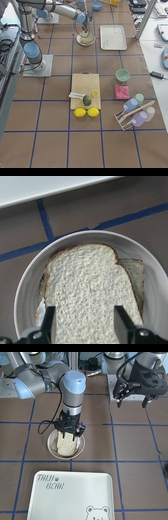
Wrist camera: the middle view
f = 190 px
left or right of the jaws: the bread @ (90,288)
Options: right | left
right
Along the gripper's forward direction, how far do the fingertips have left to the bread @ (90,288)?
Options: 3 cm | 5 cm
5 cm
Tell me whether the plate @ (28,293) sits left of the fingers.
Options: No | Yes
Yes
